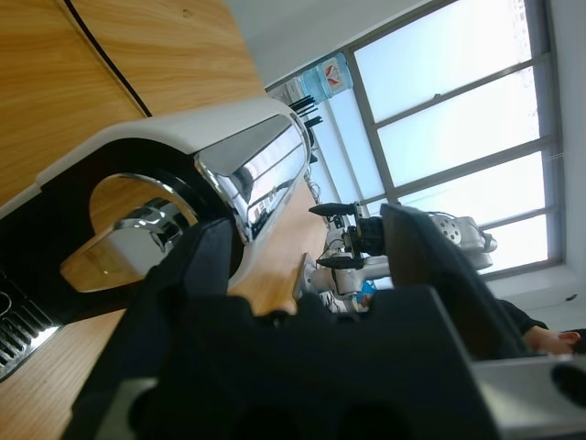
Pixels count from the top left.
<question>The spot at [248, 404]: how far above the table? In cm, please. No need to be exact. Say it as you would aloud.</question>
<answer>Twenty-five centimetres.</answer>
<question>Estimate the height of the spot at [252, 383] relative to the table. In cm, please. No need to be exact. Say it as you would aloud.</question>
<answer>Twenty-five centimetres.</answer>
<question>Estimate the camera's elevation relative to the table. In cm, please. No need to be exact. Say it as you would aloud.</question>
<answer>Twenty-eight centimetres.</answer>
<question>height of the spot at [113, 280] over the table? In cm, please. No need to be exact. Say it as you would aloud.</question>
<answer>Fifteen centimetres.</answer>
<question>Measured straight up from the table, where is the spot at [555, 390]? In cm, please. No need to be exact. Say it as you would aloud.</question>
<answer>Thirty centimetres.</answer>
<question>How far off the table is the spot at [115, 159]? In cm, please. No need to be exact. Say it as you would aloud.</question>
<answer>Seventeen centimetres.</answer>
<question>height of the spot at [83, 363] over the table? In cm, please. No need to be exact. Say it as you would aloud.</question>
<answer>Zero centimetres.</answer>
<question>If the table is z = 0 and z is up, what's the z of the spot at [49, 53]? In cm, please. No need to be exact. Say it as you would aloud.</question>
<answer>Zero centimetres.</answer>
